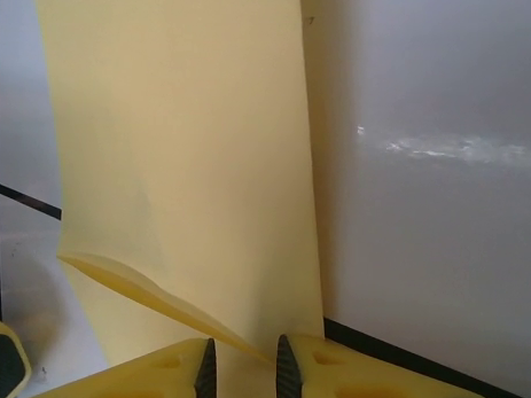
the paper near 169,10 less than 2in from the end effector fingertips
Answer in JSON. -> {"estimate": false}
